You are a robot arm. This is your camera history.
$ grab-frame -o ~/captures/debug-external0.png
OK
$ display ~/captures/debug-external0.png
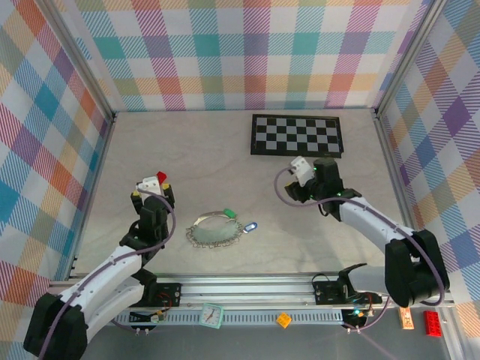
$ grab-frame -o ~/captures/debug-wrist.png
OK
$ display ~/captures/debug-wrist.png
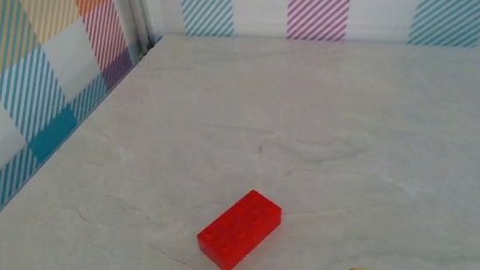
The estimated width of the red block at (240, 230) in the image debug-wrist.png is 3.6 centimetres.
